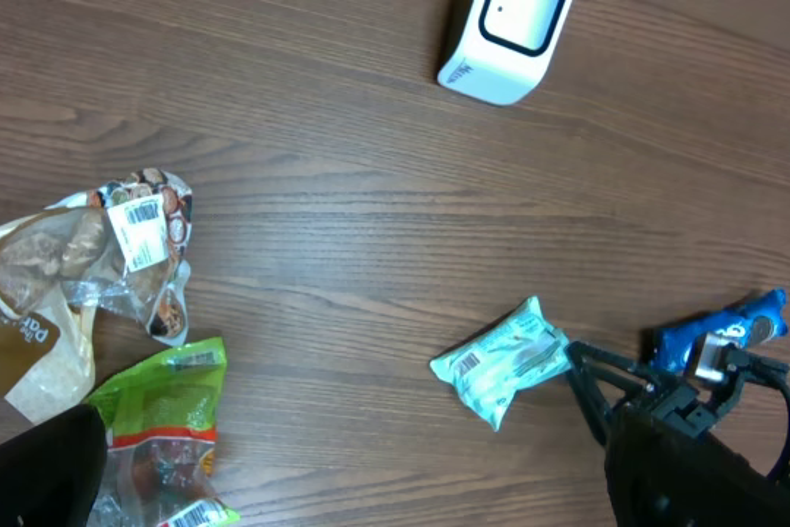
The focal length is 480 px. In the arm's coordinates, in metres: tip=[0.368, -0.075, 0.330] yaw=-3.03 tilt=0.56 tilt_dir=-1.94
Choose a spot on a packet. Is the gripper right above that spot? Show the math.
Packet: pixel (514, 357)
Spot straight below the gripper: (240, 315)
Gap right in the image ≈ 0.260 m
Gap up in the image ≈ -0.043 m
Image right, in the arm's axes = (cos(yaw), sin(yaw)) = (cos(-3.03), sin(-3.03)) = (-0.994, -0.111)
Image up, in the arm's axes = (-sin(yaw), cos(yaw)) = (0.111, -0.994)
Move = gap right × image right + gap up × image up = 0.260 × (-0.994, -0.111) + (-0.043) × (0.111, -0.994) = (-0.263, 0.014) m
New position = tip + move = (0.368, -0.075) + (-0.263, 0.014) = (0.105, -0.061) m
Distance to move = √((-0.263)² + 0.014²) = 0.263 m
Lined up (within 0.02 m)? 0.263 ≥ 0.02, so no
